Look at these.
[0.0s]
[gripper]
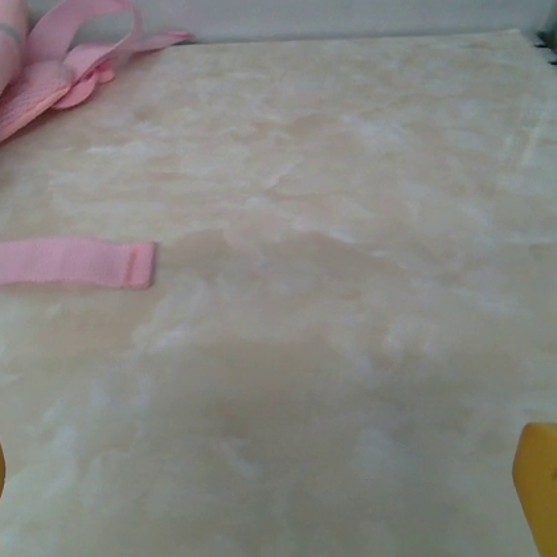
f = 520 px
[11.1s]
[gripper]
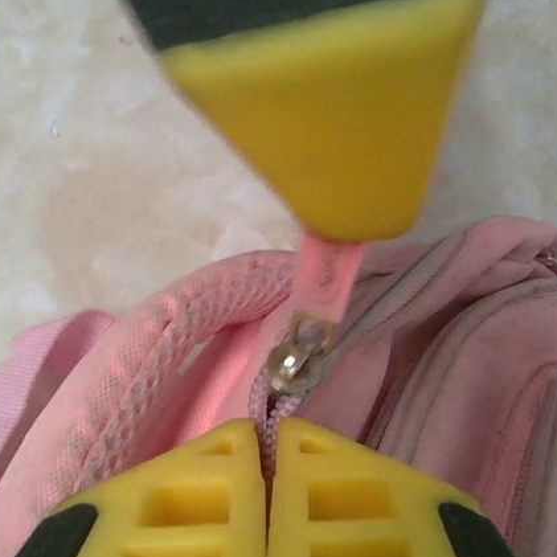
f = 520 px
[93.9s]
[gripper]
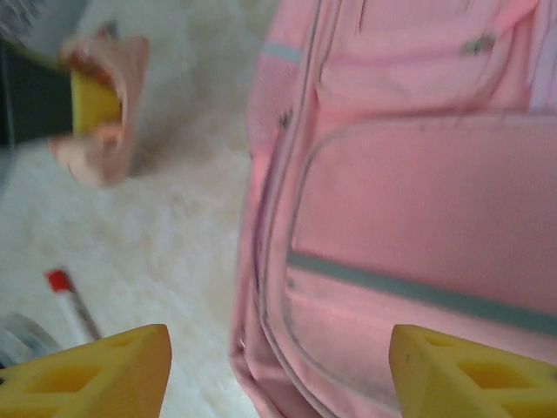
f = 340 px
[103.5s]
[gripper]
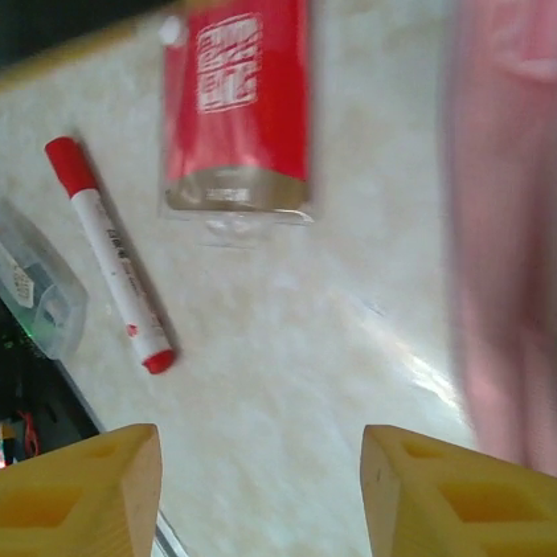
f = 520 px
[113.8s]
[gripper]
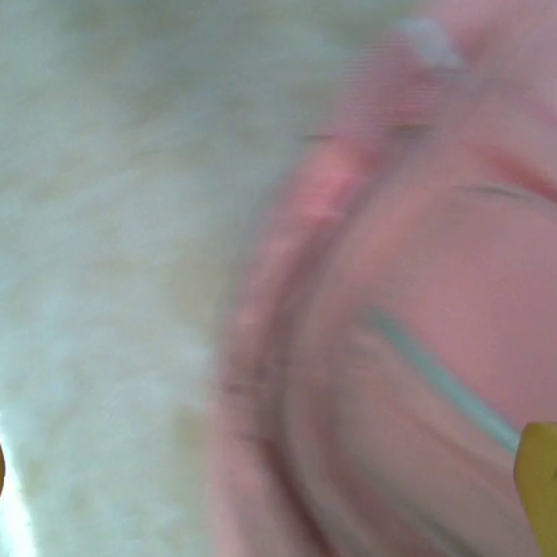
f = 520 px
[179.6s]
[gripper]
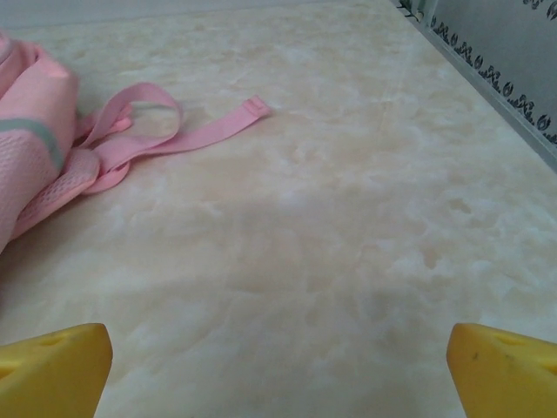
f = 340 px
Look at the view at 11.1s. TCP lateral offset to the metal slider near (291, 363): right 0.5 centimeters
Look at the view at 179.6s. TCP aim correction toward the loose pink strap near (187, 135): left 7.0 centimeters and up 1.1 centimeters
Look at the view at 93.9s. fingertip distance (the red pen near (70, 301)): 37.3 centimeters
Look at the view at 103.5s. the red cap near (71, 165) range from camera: 28.7 centimeters
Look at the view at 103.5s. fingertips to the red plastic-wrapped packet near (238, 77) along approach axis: 15.8 centimeters
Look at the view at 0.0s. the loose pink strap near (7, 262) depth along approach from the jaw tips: 14.9 centimeters
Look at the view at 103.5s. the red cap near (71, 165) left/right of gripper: left
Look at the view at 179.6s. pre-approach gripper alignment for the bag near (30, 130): left 13.4 centimeters and up 3.3 centimeters
